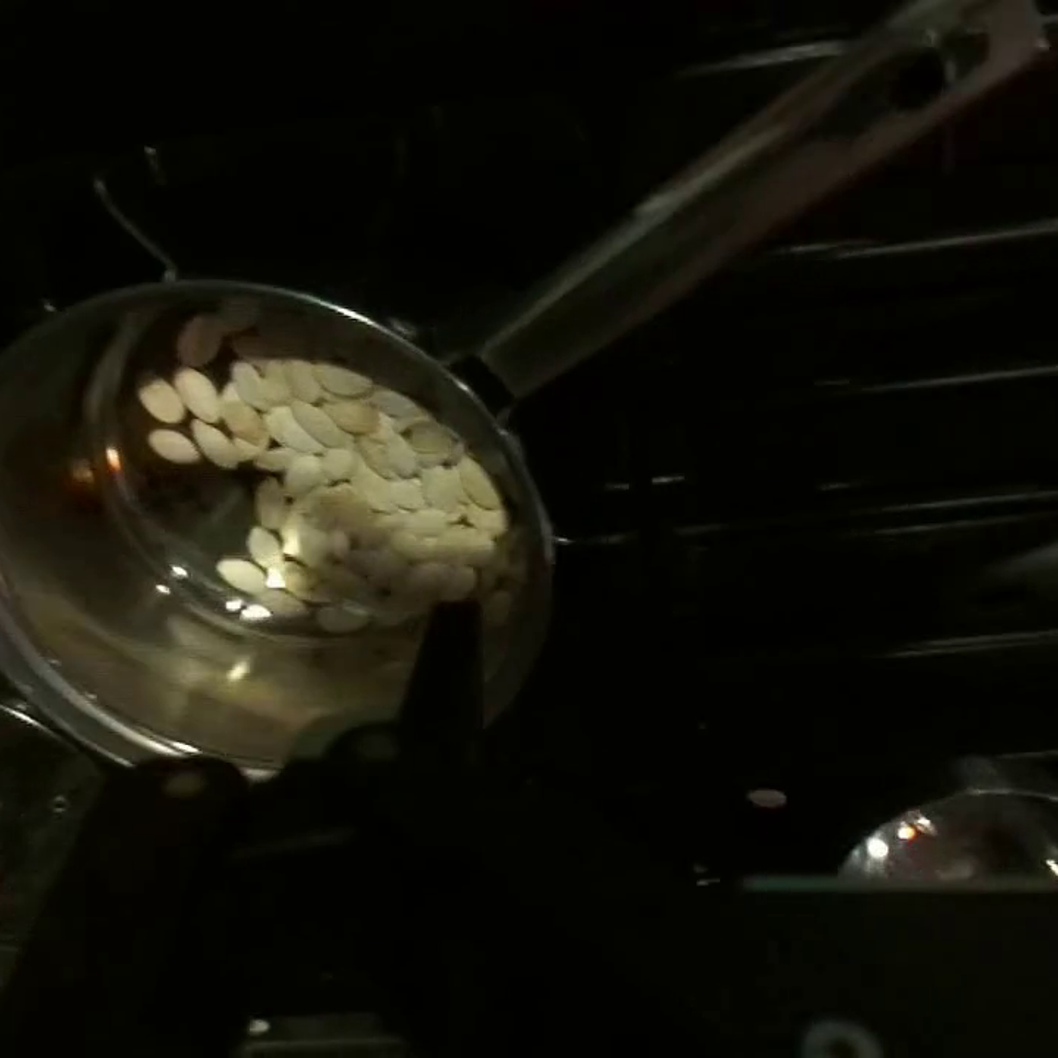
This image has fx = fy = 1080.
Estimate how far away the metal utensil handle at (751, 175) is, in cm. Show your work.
True size ≈ 2.6 cm
Edge pixels: (725, 137), (783, 222)
Size in the image = √((783 - 725)² + (222 - 137)²) = 103 px
Depth = focal length · true size / size in the image = 1080 · 2.6 / 103 = 27.3 cm
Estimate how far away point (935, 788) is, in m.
0.437
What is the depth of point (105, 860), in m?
0.096
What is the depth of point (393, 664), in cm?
42.6
